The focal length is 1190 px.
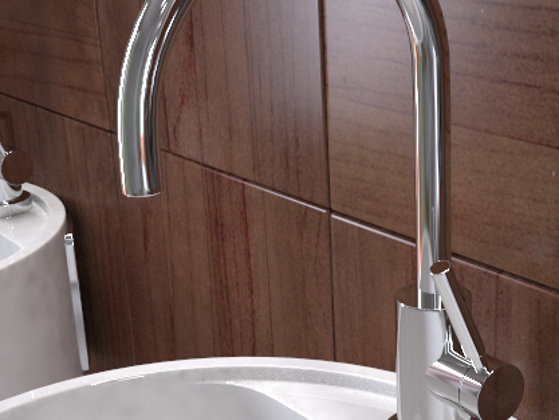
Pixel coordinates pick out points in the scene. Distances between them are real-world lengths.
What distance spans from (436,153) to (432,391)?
0.13m

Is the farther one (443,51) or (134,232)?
(134,232)

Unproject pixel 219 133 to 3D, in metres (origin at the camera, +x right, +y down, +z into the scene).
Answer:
(-0.05, -0.06, 0.90)

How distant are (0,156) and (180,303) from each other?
245 mm

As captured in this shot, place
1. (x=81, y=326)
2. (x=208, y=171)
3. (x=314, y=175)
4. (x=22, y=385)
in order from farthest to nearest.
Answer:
1. (x=81, y=326)
2. (x=22, y=385)
3. (x=208, y=171)
4. (x=314, y=175)

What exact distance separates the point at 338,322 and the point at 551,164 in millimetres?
238

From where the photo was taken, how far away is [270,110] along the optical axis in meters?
0.83

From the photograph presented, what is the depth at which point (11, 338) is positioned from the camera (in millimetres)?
1001

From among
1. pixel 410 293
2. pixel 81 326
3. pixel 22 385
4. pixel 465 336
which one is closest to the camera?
pixel 465 336

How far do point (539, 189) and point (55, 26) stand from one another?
0.59 m

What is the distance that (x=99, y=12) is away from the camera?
1.01 meters

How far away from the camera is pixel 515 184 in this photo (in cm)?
65

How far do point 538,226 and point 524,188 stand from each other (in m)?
0.02

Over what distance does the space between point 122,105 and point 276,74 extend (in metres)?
0.31

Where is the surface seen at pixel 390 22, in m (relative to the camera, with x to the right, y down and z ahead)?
(0.06, -0.11, 0.71)

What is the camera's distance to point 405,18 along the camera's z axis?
60 cm

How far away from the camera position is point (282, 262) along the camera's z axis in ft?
2.84

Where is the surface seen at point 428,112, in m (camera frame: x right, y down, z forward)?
(0.08, -0.05, 0.61)

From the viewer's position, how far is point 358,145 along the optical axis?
759 millimetres

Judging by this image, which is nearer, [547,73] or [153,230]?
[547,73]

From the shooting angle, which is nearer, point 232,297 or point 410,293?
point 410,293

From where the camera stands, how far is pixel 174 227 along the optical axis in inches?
38.9

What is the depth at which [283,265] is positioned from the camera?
863 millimetres
